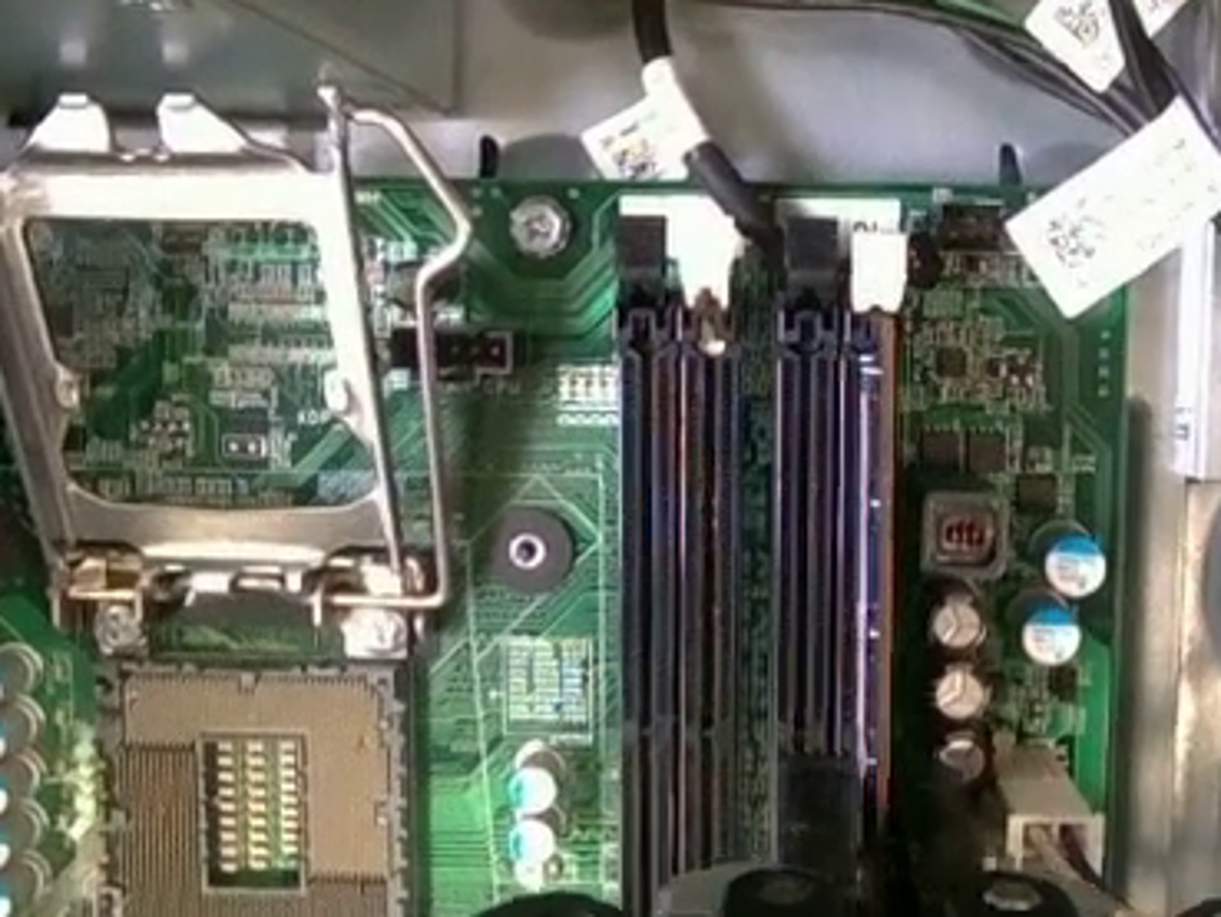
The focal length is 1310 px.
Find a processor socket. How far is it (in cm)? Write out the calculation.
Location: (246, 812)
Endpoints: (117, 811), (405, 811)
Span in the image = 405 - 117 = 288 px
True span ~ 4.0 cm
Depth = focal length * true span / span in the image = 1310 * 4.0 / 288 = 18.2 cm
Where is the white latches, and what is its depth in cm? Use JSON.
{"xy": [696, 263], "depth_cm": 15.8}
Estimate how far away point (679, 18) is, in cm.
17.9
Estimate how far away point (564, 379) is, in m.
0.175
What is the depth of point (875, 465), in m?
0.157
